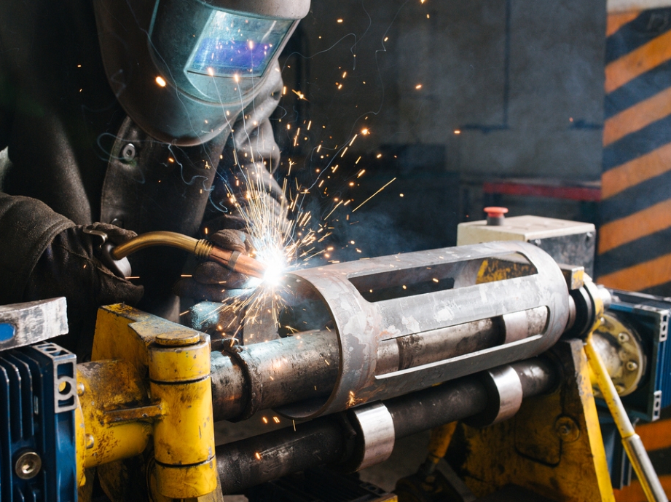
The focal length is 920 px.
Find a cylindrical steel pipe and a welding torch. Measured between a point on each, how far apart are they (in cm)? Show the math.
Cylindrical steel pipe: pixel (321, 367), depth ≈ 99.9 cm
Welding torch: pixel (181, 244), depth ≈ 111.5 cm
Difference in the image plane ≈ 20.7 cm
Depth difference = 111.5 - 99.9 = 11.6 cm
Distance = √(difference in the image plane² + depth difference²) = √(20.7² + 11.6²) = 23.7 cm
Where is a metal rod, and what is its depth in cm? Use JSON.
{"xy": [342, 436], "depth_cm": 103.1}
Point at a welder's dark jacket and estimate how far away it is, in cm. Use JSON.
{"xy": [24, 142], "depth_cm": 135.5}
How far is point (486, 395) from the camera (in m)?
1.149
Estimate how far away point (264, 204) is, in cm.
155.0
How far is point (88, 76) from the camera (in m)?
1.357
